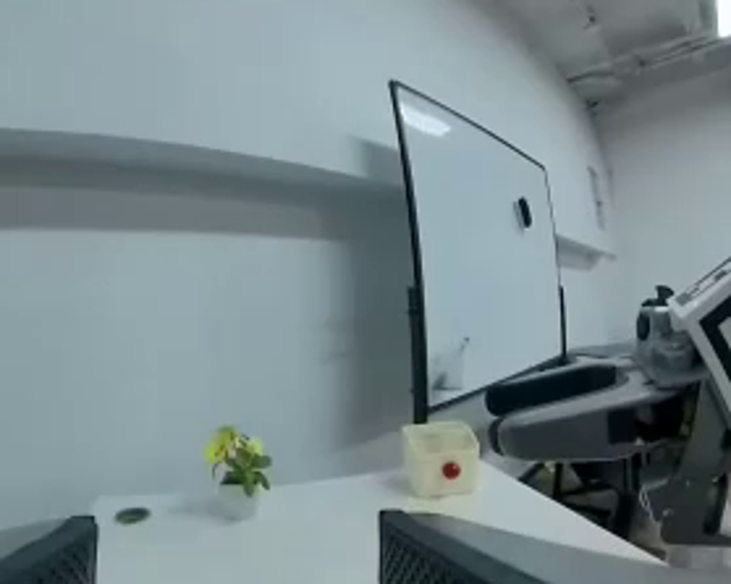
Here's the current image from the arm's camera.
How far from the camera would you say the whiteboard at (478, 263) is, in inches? 51.0in
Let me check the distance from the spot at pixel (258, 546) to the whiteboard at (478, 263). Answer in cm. 104.8cm
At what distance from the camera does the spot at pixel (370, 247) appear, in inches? 55.2in
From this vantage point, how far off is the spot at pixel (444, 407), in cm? 107.7cm
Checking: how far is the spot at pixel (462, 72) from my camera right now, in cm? 185.9cm
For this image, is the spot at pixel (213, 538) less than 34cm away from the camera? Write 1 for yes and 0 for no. 0
